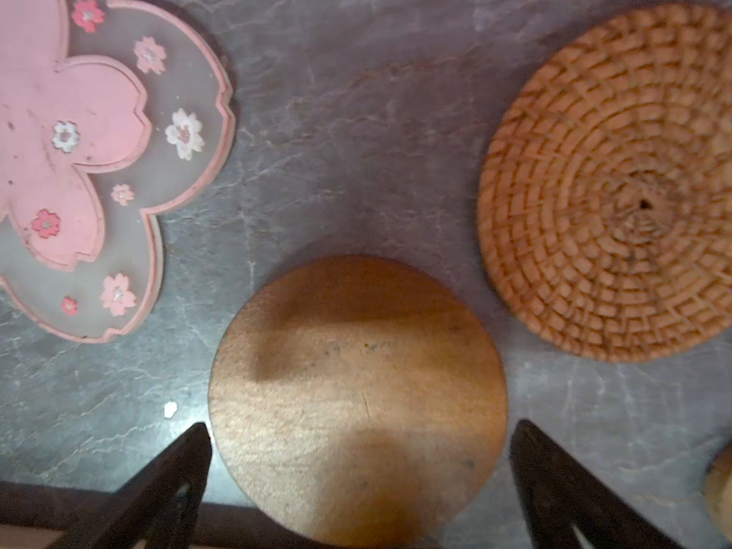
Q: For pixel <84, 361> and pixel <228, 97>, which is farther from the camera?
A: pixel <84, 361>
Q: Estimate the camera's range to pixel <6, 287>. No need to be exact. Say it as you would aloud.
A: twelve centimetres
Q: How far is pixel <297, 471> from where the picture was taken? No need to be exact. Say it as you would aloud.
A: twelve centimetres
